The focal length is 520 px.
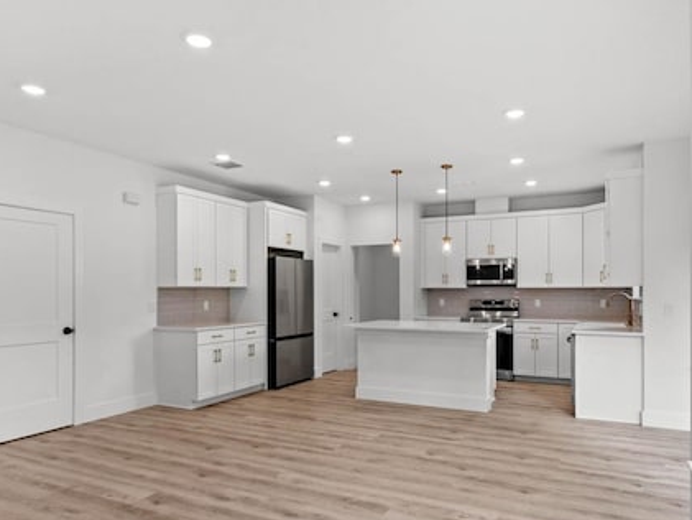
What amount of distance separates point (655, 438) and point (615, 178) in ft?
8.18

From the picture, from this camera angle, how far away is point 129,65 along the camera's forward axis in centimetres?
340

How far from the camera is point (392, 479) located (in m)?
3.50

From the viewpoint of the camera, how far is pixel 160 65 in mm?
3397

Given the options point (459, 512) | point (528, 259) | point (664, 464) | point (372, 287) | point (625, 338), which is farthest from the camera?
point (372, 287)

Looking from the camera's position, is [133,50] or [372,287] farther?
[372,287]

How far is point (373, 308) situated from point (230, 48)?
657 cm

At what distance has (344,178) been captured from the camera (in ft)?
21.9

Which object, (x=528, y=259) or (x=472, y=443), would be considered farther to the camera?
(x=528, y=259)

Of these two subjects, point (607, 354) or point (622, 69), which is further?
point (607, 354)

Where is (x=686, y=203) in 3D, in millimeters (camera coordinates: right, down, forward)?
(3223, -531, 4872)

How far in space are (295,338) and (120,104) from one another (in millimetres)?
4012

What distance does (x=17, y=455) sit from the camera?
13.8 ft

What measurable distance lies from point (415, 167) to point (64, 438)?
175 inches

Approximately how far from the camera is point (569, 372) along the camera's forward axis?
6.85 m

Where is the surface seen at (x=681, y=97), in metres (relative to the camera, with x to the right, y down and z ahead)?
(2.48, -1.19, 3.84)

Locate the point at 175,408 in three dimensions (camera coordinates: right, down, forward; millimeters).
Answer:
(-1882, 1653, 5796)

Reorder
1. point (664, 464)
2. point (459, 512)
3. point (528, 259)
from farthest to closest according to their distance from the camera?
point (528, 259) → point (664, 464) → point (459, 512)

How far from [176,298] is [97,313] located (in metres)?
1.17

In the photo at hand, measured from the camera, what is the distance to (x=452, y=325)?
238 inches

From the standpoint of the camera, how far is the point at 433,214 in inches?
336

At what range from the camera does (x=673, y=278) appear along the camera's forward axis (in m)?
4.81

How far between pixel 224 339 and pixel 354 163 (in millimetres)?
2538
